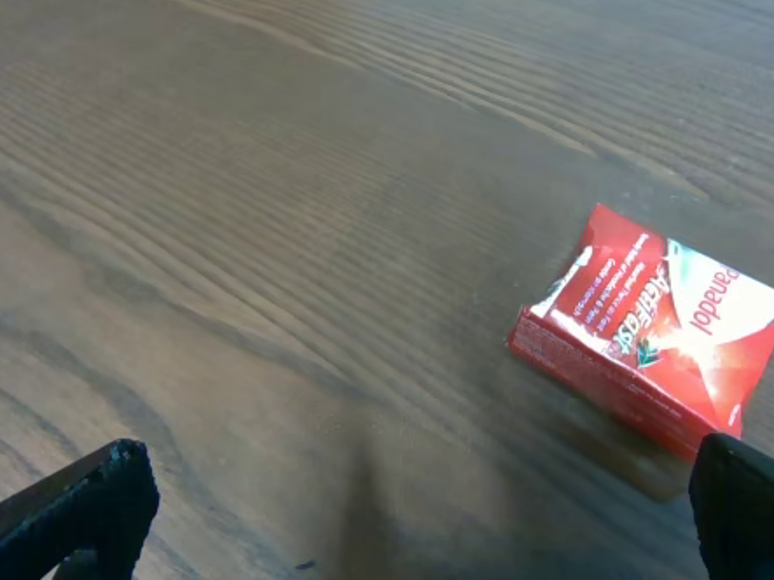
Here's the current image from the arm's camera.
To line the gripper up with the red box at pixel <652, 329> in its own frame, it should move 3.5 inches right and 1.5 inches down.
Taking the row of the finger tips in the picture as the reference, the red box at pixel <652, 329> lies above it.
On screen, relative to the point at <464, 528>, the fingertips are higher.
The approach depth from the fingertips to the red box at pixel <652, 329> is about 4.0 inches.
